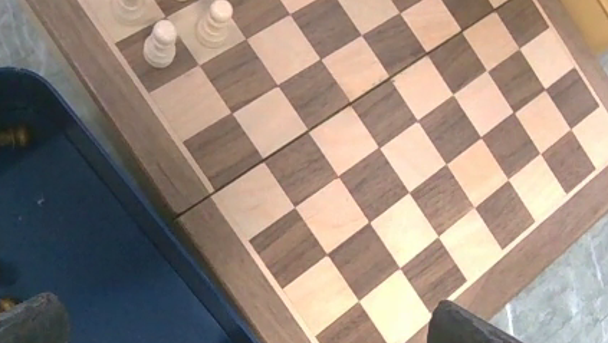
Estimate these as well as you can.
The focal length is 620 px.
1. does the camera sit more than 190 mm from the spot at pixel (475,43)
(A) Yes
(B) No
A
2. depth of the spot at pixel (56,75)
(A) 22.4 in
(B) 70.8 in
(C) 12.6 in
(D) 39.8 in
C
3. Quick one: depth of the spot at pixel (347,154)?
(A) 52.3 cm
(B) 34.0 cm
B
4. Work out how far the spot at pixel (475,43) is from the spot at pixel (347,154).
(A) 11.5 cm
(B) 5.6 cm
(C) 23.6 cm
A
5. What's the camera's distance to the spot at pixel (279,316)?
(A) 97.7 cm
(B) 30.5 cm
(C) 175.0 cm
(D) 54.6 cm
B
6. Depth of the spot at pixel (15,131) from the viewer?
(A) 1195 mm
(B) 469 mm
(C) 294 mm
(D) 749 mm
C
